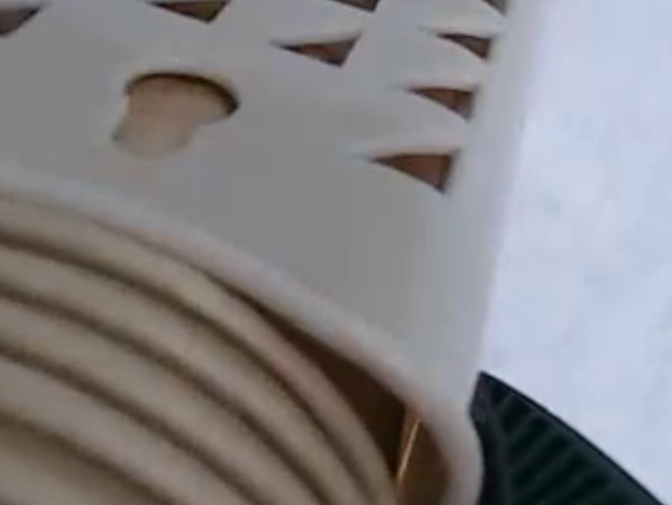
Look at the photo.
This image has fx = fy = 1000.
Question: distance from camera to the point at (x=637, y=153)? Use a full sentence.
Answer: The point at (x=637, y=153) appears at a camera distance of 23.8 cm.

Question: Could you estimate how far the point at (x=639, y=48) is from the camera? Use a full sentence.
Answer: Measured from the camera, the point at (x=639, y=48) is 23.3 cm away.

Question: What's the z-distance of the point at (x=630, y=168) from the camera? Use a full sentence.
Answer: Relative to the camera, the point at (x=630, y=168) sits at a depth of 23.9 cm.

Question: What depth would a depth sensor at the camera report for the point at (x=557, y=108)? Use a full sentence.
Answer: The distance from the camera to the point at (x=557, y=108) is 23.9 cm.

Question: Please estimate how far the point at (x=557, y=108) lies from the point at (x=639, y=48). Use a full sentence.
Answer: The distance of the point at (x=557, y=108) from the point at (x=639, y=48) is about 2.4 cm.

Question: What's the range from the camera to the point at (x=641, y=430)? Use a full sentence.
Answer: The camera is separated from the point at (x=641, y=430) by 24.9 cm.

